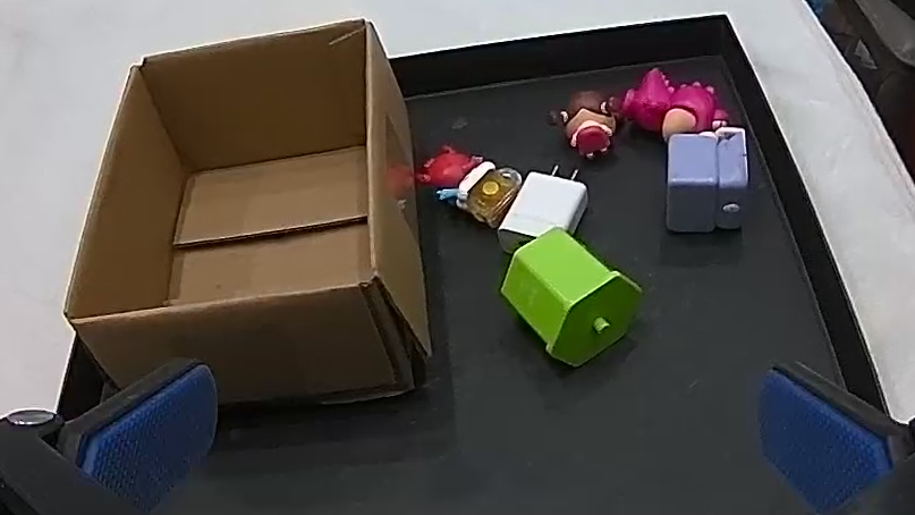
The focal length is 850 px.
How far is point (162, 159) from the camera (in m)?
0.508
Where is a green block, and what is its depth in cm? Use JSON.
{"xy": [567, 297], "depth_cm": 39.8}
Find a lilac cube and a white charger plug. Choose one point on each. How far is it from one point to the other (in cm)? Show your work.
Lilac cube: at (705, 182), depth ≈ 44.8 cm
White charger plug: at (544, 207), depth ≈ 48.1 cm
Gap across the image ≈ 8.7 cm
Depth gap = 48.1 - 44.8 = 3.3 cm
Straight-line distance = √(gap across the image² + depth gap²) = √(8.7² + 3.3²) = 9.3 cm
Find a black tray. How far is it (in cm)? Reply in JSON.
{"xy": [573, 482], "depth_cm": 38.1}
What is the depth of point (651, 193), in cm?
50.4
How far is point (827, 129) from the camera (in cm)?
51.4
